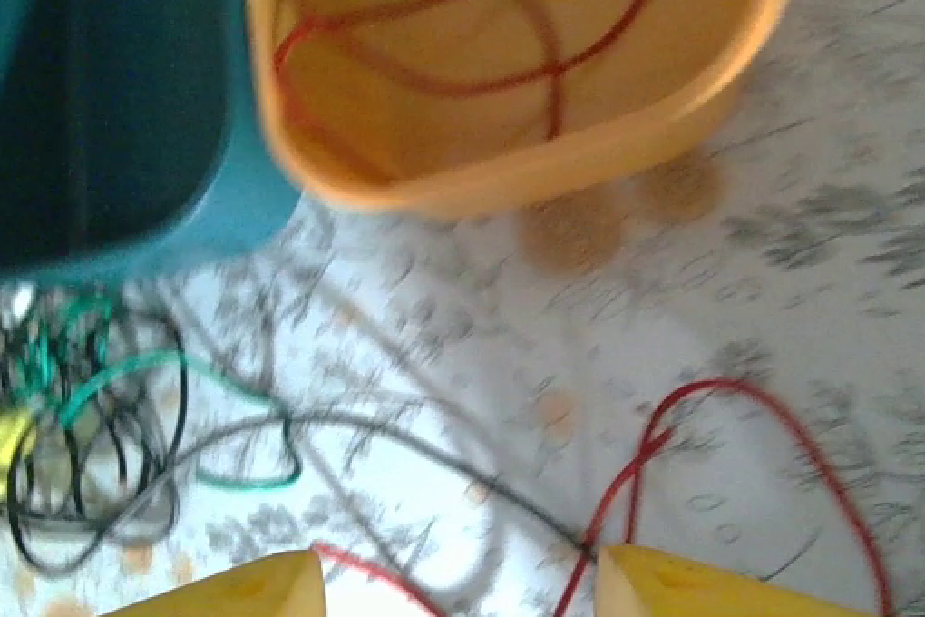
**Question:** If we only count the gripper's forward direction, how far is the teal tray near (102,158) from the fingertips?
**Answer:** 28.0 centimetres.

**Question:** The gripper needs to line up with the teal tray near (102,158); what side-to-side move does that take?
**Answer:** Left by 17.2 centimetres.

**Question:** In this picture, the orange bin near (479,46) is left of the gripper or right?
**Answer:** Right.

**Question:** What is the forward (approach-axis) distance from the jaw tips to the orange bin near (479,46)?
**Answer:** 22.5 centimetres.

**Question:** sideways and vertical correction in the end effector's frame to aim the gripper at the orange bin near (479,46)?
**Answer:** Right by 1.2 centimetres and up by 4.9 centimetres.

